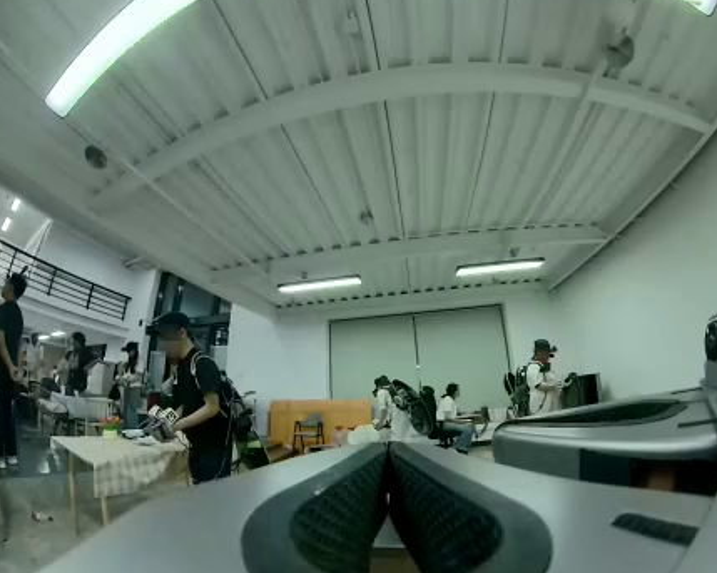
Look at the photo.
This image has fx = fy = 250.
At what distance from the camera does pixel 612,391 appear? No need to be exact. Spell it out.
two hundred seventy-two centimetres
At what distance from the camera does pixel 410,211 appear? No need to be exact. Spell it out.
two hundred eighty-nine centimetres
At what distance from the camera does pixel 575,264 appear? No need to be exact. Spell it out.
three hundred fifty-one centimetres
